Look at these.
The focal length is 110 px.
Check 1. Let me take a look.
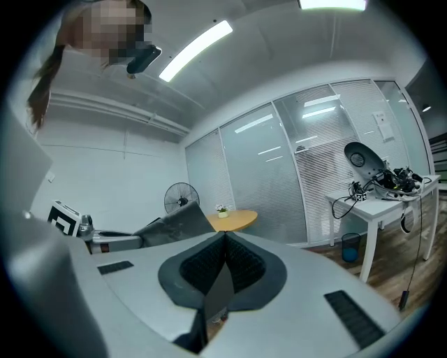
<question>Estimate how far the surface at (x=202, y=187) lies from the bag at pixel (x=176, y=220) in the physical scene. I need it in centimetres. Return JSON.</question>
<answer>{"value_cm": 203}</answer>
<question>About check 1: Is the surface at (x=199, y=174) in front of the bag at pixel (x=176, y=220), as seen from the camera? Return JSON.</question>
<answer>{"value": false}</answer>
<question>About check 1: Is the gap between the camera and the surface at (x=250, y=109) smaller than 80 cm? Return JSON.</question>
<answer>{"value": false}</answer>
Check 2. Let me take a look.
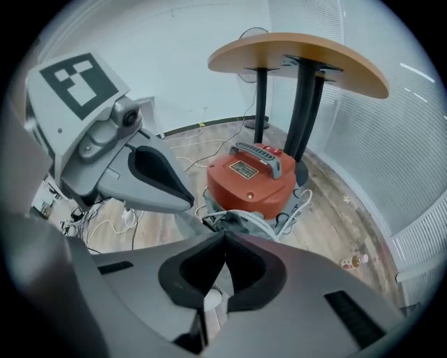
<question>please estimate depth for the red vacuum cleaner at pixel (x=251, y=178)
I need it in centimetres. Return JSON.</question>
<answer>{"value_cm": 22}</answer>
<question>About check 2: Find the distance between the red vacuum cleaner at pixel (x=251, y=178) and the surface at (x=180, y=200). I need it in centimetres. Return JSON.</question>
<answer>{"value_cm": 15}</answer>
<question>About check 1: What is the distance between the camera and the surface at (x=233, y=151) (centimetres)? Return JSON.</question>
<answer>{"value_cm": 182}</answer>
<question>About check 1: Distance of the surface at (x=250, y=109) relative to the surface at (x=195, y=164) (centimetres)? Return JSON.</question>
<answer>{"value_cm": 160}</answer>
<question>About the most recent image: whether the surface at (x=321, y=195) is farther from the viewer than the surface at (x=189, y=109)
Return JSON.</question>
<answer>{"value": false}</answer>
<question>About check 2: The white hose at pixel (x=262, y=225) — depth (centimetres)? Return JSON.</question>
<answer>{"value_cm": 18}</answer>
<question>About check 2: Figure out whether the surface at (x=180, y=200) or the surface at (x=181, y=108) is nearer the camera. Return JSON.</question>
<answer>{"value": "surface at (x=180, y=200)"}</answer>
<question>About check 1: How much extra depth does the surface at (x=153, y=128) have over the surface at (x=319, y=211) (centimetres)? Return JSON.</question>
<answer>{"value_cm": 96}</answer>
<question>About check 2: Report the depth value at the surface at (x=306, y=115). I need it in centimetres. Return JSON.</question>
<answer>{"value_cm": 36}</answer>
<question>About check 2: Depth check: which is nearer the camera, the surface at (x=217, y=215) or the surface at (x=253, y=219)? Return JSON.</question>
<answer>{"value": "surface at (x=253, y=219)"}</answer>
